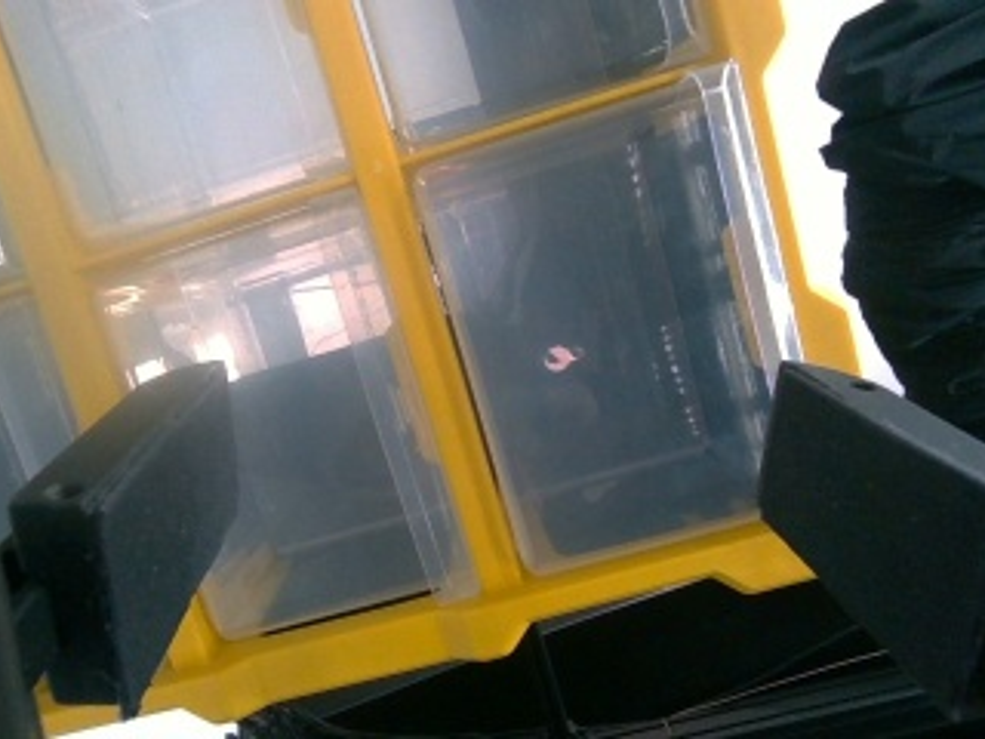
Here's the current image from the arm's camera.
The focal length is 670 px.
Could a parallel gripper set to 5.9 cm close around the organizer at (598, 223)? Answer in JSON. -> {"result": false}
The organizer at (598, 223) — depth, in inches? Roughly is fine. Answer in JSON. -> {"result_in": 7}
